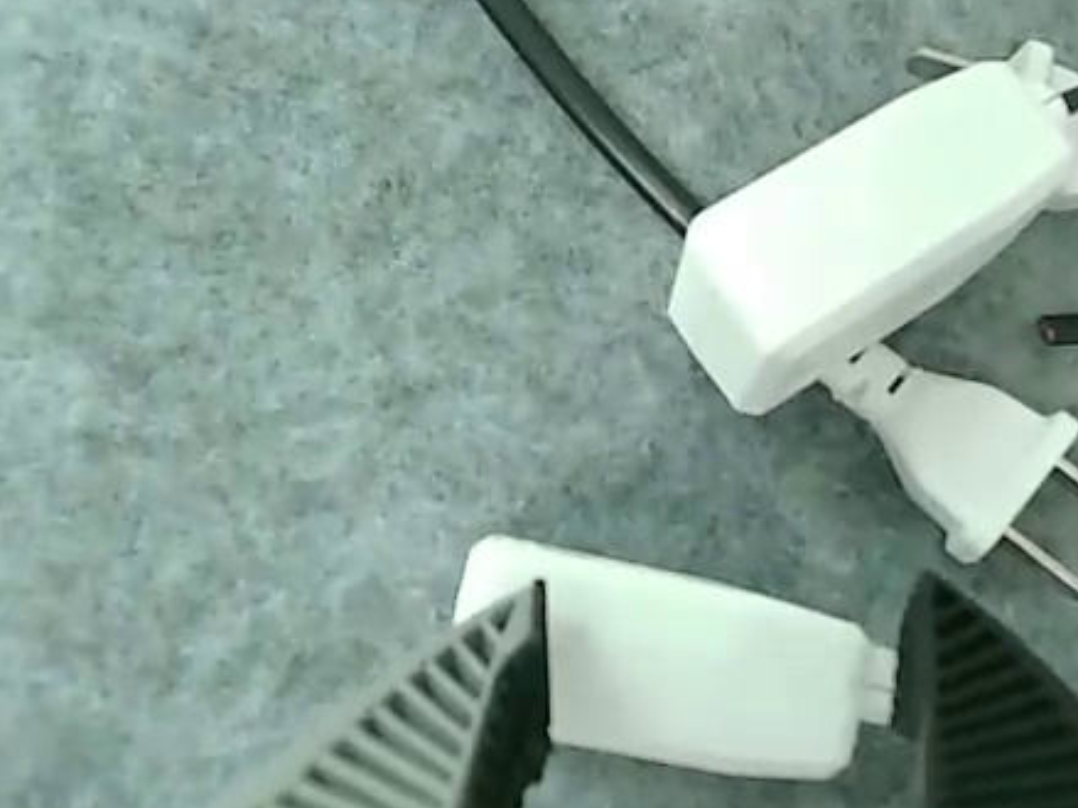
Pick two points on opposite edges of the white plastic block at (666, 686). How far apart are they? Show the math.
True span ≈ 2.2 cm
Edges: (651, 759), (691, 575)
Apparent span = √((691 - 651)² + (759 - 575)²) = 188 px
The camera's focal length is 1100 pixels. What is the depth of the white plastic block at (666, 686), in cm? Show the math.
Distance = focal length × true span / apparent span = 1100 × 2.2 / 188 = 12.9 cm
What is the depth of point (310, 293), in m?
0.16
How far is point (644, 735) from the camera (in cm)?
12.9
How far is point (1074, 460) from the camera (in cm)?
17.1
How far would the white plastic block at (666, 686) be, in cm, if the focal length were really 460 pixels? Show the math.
Distance = focal length × true span / apparent span = 460 × 2.2 / 188 = 5.4 cm
